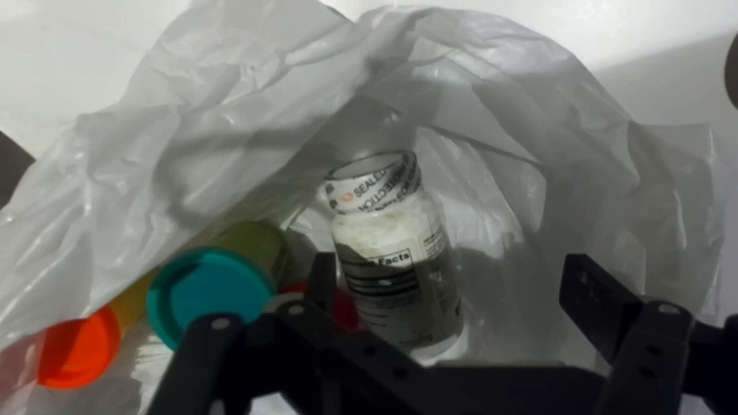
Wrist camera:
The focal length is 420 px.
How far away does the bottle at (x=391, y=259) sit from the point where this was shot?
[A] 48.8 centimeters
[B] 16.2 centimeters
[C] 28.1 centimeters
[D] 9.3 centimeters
[B]
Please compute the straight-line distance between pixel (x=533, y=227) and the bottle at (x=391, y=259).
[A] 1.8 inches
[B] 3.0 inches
[B]
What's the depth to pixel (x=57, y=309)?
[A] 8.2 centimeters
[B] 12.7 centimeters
[B]
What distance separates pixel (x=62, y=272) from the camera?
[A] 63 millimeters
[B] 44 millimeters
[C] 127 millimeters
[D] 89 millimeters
[C]
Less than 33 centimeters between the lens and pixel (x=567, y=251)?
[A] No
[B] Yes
[B]
